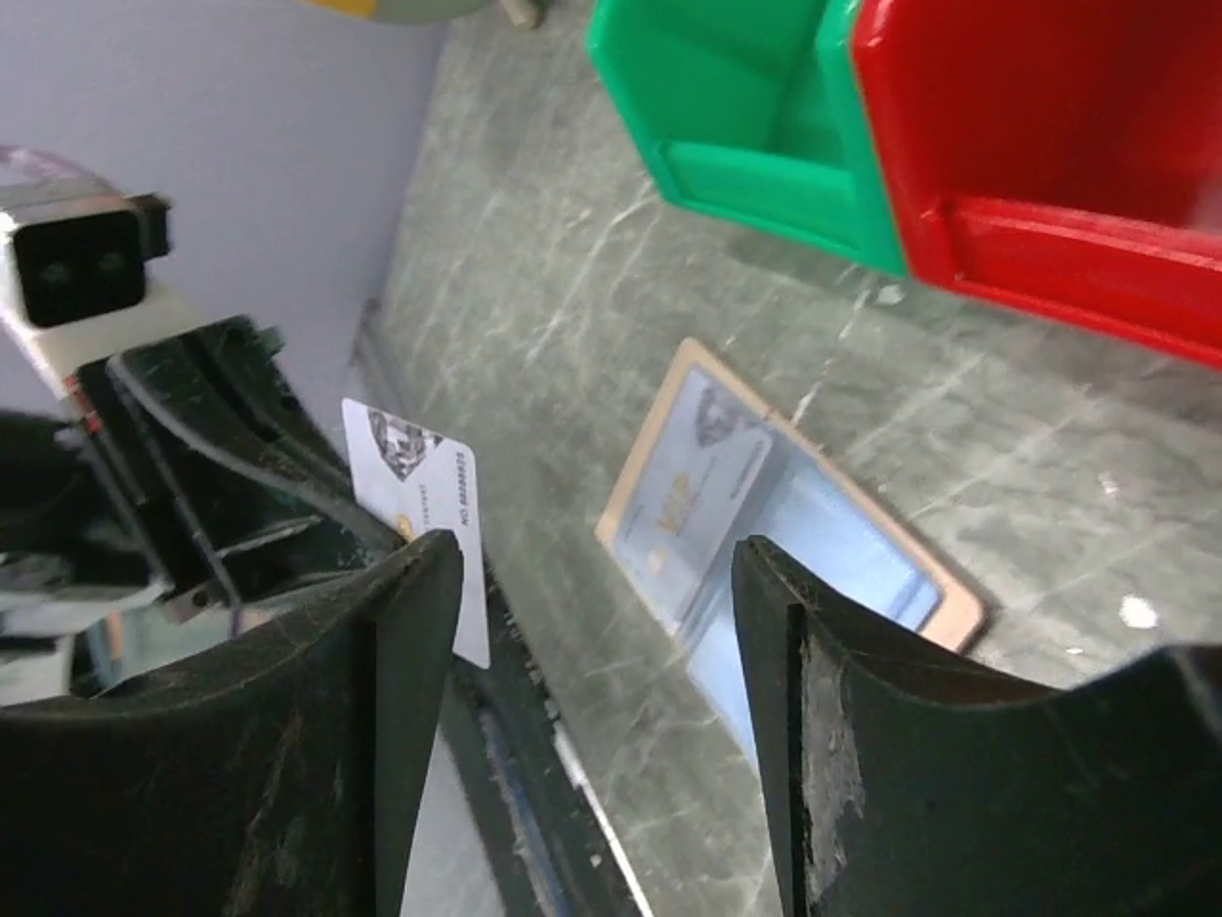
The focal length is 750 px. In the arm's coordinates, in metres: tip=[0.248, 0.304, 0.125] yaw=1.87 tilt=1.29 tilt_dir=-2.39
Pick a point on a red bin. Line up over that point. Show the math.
Red bin: at (1045, 128)
Where the gripper would land: (947, 549)
Error right in the image: about 0.049 m
Error up in the image: about 0.095 m
Image right, in the arm's axes = (cos(yaw), sin(yaw)) = (cos(1.87), sin(1.87)) = (-0.295, 0.956)
Image up, in the arm's axes = (-sin(yaw), cos(yaw)) = (-0.956, -0.295)
Move = error right * image right + error up * image up = 0.049 * (-0.295, 0.956) + 0.095 * (-0.956, -0.295) = (-0.105, 0.019) m
Goal = tip + move = (0.248, 0.304) + (-0.105, 0.019) = (0.143, 0.323) m
Length of the move = sqrt((-0.105)^2 + 0.019^2) = 0.107 m
Lined up to begin with (within 0.02 m)? 0.107 >= 0.02, so no
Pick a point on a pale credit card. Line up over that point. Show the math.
Pale credit card: at (413, 476)
Where the gripper would land: (947, 549)
Error right in the image: about -0.093 m
Error up in the image: about 0.020 m
Image right, in the arm's axes = (cos(yaw), sin(yaw)) = (cos(1.87), sin(1.87)) = (-0.295, 0.956)
Image up, in the arm's axes = (-sin(yaw), cos(yaw)) = (-0.956, -0.295)
Move = error right * image right + error up * image up = -0.093 * (-0.295, 0.956) + 0.020 * (-0.956, -0.295) = (0.008, -0.095) m
Goal = tip + move = (0.248, 0.304) + (0.008, -0.095) = (0.256, 0.209) m
Length of the move = sqrt(0.008^2 + (-0.095)^2) = 0.095 m
Lined up to begin with (within 0.02 m)? 0.095 >= 0.02, so no
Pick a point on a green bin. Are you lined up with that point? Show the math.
Green bin: at (736, 96)
Where the gripper would land: (947, 549)
Error right in the image: about -0.053 m
Error up in the image: about 0.160 m
Image right, in the arm's axes = (cos(yaw), sin(yaw)) = (cos(1.87), sin(1.87)) = (-0.295, 0.956)
Image up, in the arm's axes = (-sin(yaw), cos(yaw)) = (-0.956, -0.295)
Move = error right * image right + error up * image up = -0.053 * (-0.295, 0.956) + 0.160 * (-0.956, -0.295) = (-0.137, -0.098) m
Goal = tip + move = (0.248, 0.304) + (-0.137, -0.098) = (0.111, 0.206) m
Length of the move = sqrt((-0.137)^2 + (-0.098)^2) = 0.168 m
Lined up (within 0.02 m)? 0.168 >= 0.02, so no
